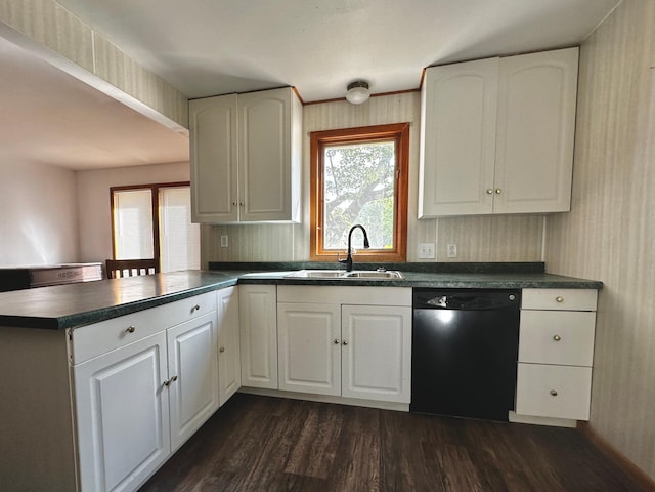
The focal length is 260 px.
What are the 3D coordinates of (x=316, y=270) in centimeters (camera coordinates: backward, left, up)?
(-222, 9, -21)

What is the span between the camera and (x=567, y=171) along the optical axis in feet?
5.28

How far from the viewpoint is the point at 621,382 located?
126 cm

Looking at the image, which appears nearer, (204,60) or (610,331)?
(610,331)

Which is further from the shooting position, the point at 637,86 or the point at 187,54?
the point at 187,54

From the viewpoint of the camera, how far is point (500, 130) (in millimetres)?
1681

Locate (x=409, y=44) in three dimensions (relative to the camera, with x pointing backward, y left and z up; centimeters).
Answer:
(-154, -49, 119)

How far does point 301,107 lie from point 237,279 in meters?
1.50

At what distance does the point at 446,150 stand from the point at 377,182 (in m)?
0.59

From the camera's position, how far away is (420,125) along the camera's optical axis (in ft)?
6.56

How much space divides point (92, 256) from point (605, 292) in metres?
5.89

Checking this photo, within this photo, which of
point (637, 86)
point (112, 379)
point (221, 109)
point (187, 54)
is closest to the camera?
point (112, 379)

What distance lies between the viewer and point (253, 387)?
1.86 metres

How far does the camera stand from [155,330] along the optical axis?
1125mm

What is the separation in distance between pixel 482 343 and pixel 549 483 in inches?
24.1

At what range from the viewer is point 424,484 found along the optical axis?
1.16 meters

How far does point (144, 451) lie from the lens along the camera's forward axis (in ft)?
3.55

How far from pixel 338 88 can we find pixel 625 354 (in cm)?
230

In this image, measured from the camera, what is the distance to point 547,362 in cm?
147

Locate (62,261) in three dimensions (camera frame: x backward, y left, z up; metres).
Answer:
(-3.95, 4.02, -0.24)

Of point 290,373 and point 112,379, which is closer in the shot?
point 112,379

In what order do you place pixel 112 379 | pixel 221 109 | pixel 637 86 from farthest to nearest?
1. pixel 221 109
2. pixel 637 86
3. pixel 112 379

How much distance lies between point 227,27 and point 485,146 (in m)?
1.69
